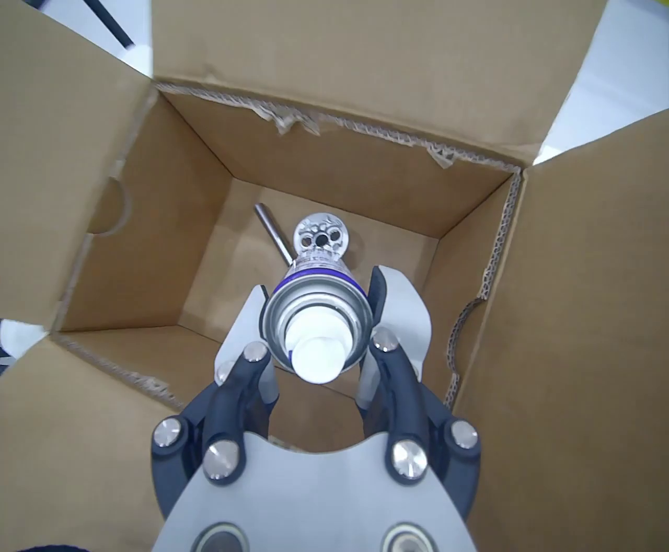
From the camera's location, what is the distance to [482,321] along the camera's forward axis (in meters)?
0.154

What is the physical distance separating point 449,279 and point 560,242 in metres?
0.107

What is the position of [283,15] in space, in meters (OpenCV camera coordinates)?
(-0.029, -0.174, 0.155)

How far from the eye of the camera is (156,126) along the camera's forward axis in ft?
0.693

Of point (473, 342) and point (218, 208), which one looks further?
point (218, 208)

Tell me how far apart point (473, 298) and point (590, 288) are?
0.075m

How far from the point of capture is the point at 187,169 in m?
0.262

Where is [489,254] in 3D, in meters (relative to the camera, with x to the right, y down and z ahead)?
(0.107, -0.014, 0.163)

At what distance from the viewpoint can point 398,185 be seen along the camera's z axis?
228 millimetres

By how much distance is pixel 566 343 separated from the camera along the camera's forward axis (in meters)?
0.098

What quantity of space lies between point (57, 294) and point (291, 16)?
0.272 m

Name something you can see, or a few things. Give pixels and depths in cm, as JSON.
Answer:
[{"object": "spray can", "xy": [316, 318], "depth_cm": 8.4}, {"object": "box", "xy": [366, 172], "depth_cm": 22.8}, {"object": "metal rod", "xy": [273, 230], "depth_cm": 31.5}]

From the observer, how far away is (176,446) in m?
0.065

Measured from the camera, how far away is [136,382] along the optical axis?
176mm

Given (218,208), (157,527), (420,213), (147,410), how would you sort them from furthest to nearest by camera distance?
(218,208)
(420,213)
(147,410)
(157,527)

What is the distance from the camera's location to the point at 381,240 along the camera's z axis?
0.316m

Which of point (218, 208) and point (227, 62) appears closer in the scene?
point (227, 62)

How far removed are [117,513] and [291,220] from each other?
29.2 cm
